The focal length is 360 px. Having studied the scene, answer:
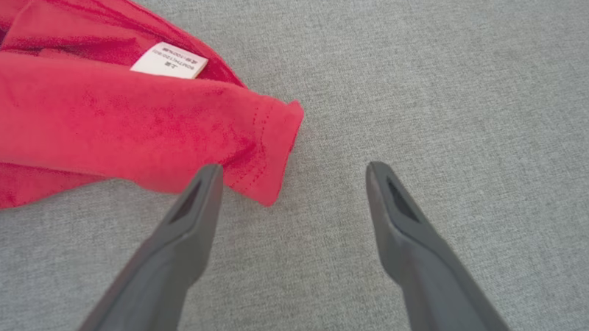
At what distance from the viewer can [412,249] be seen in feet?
0.256

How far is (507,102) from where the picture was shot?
0.647 feet

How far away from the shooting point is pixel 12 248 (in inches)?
6.36

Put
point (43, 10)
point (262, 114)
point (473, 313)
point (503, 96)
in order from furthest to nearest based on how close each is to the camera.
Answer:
1. point (503, 96)
2. point (43, 10)
3. point (262, 114)
4. point (473, 313)

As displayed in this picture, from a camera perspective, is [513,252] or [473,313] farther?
[513,252]

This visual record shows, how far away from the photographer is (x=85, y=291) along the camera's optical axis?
157 mm

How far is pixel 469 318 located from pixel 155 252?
6.3 cm

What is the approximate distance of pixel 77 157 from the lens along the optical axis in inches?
5.98

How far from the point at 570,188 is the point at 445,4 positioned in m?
0.132

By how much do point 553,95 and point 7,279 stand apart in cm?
29.3

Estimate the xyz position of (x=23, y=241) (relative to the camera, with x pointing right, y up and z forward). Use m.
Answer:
(-0.122, -0.034, 0.163)

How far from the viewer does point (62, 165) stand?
0.504 ft

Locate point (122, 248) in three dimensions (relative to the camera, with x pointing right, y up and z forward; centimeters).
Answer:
(-7.7, -3.7, 16.3)

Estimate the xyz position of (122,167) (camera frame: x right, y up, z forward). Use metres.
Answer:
(-0.072, -0.001, 0.154)

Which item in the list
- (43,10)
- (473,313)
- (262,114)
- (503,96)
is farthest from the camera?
(503,96)

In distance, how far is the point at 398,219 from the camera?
8.6cm

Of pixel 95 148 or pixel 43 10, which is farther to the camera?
pixel 43 10

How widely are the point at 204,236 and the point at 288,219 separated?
0.262 ft

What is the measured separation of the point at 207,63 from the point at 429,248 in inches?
5.82

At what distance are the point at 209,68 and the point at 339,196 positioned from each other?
0.093 m

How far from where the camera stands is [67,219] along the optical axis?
0.166 m

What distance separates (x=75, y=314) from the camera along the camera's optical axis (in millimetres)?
154

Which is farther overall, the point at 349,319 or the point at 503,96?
the point at 503,96
